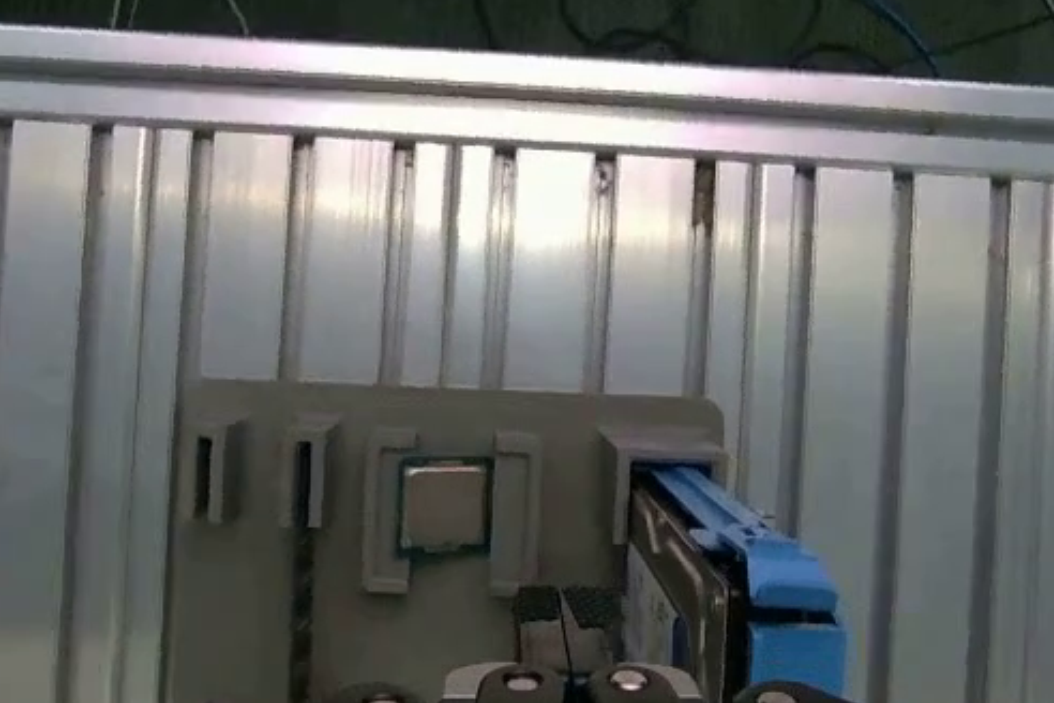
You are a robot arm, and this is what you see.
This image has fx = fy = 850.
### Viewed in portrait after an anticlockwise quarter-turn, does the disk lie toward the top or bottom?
Top

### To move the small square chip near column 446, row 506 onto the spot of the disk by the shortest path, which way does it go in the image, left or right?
Right

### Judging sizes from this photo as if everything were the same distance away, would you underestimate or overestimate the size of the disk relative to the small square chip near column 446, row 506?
Overestimate

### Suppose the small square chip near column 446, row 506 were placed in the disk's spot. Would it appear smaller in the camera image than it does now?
No

